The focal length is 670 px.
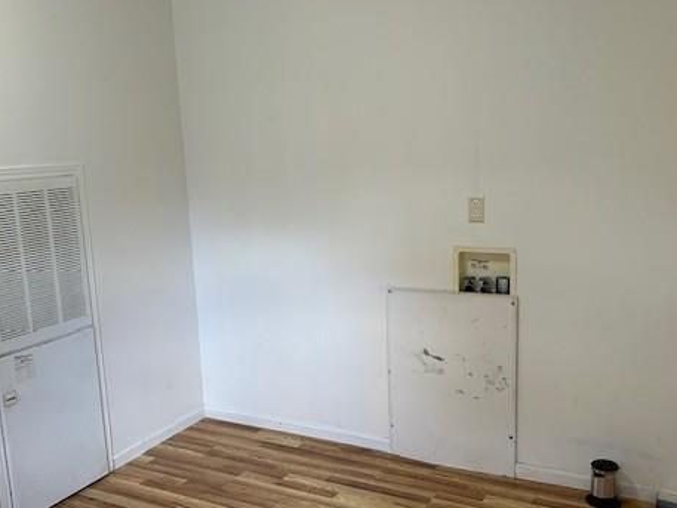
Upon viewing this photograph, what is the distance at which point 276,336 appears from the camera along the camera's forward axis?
3754 mm

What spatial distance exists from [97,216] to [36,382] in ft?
2.77

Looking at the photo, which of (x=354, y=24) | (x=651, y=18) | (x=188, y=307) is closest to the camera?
(x=651, y=18)

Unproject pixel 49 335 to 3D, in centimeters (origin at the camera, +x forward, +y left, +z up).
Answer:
(305, 133, -38)

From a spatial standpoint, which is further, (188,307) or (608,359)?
(188,307)

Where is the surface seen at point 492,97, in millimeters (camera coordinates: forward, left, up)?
(3000, -686, 698)

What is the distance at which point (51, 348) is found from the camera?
120 inches

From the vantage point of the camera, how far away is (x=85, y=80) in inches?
127

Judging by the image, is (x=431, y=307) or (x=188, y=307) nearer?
(x=431, y=307)

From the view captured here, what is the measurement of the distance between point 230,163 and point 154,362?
118cm

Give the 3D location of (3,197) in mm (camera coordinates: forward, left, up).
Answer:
(2817, 1422, 238)

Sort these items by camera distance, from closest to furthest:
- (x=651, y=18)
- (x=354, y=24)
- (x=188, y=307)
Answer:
(x=651, y=18) < (x=354, y=24) < (x=188, y=307)

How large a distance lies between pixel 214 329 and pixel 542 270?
196cm

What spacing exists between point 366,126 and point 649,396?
1.78 metres

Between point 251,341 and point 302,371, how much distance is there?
369 millimetres

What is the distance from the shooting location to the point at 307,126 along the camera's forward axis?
345 cm

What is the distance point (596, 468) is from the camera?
9.59 feet

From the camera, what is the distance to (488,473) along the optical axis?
3.24 m

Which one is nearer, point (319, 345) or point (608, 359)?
point (608, 359)

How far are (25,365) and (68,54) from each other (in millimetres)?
1450

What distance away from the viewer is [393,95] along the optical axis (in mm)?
3220

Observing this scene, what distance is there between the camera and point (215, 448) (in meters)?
3.66

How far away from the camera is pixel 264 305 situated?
3756 millimetres
